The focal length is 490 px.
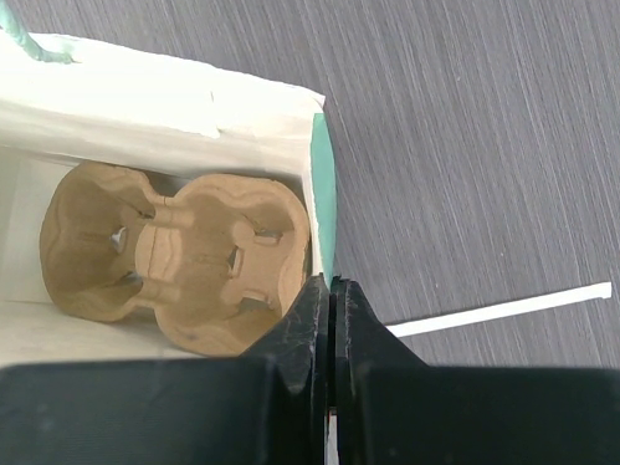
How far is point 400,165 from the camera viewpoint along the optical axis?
0.400m

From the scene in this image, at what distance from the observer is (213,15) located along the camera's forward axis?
379mm

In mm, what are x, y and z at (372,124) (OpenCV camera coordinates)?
(51, -88, 395)

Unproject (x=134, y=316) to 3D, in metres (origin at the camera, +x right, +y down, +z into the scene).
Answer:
(-0.127, 0.061, 0.364)

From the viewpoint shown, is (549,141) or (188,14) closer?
(188,14)

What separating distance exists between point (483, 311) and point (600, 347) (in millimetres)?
122

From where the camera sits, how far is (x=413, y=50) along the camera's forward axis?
0.392 meters

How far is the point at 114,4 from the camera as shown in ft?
1.229

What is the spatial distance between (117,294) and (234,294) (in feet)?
0.301

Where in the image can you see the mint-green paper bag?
(132, 83)

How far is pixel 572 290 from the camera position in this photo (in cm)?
42.1

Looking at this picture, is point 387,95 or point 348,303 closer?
point 348,303

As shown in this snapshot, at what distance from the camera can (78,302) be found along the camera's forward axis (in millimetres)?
346

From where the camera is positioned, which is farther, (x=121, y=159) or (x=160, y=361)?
(x=121, y=159)

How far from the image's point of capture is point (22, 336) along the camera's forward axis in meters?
0.305

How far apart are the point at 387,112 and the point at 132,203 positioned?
0.207 m

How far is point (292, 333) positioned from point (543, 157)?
1.253ft

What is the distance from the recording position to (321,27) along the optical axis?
1.264 ft
